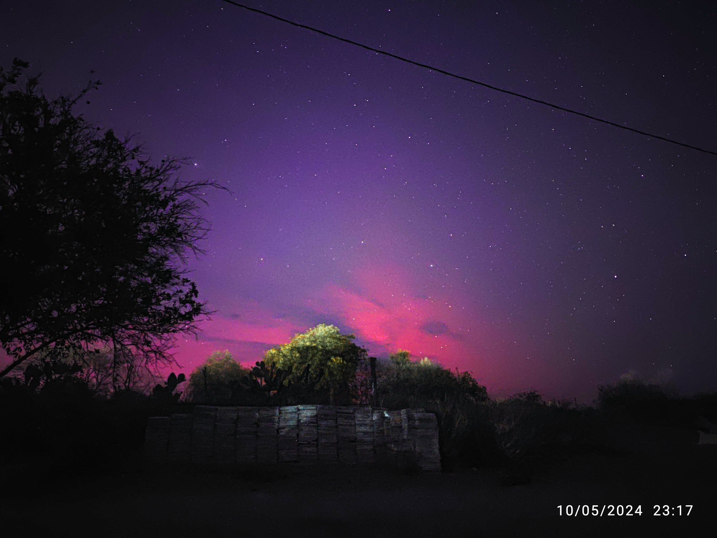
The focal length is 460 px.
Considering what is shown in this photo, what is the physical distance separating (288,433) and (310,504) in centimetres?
331

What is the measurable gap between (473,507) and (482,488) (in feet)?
4.98

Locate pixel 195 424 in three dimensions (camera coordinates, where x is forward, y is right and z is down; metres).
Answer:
(11.07, -3.94, 3.76)

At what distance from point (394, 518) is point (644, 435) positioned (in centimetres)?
1311

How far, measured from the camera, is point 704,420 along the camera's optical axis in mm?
21188

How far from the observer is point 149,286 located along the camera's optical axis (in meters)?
10.9

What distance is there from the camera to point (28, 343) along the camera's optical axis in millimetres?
9984

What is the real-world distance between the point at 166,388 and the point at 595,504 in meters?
11.3

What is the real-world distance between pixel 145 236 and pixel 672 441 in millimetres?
18277

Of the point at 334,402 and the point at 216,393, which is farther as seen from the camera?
the point at 216,393

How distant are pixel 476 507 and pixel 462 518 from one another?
738 millimetres

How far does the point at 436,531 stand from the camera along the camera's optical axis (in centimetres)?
691

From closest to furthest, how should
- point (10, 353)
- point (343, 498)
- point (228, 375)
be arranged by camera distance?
point (343, 498) → point (10, 353) → point (228, 375)

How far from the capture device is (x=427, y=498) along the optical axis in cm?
854

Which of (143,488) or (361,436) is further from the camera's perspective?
(361,436)

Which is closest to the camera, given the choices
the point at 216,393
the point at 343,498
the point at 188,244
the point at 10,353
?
the point at 343,498

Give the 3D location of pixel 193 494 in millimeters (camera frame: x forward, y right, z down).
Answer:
(8453, -3042, 4167)

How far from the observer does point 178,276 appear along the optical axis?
11336 mm

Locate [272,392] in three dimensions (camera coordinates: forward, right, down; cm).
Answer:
(1627, -305, 439)

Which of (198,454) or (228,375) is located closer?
(198,454)

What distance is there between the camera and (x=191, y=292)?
11219 mm

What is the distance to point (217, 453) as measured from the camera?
1089 centimetres

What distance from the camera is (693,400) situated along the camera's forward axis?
23.0 meters
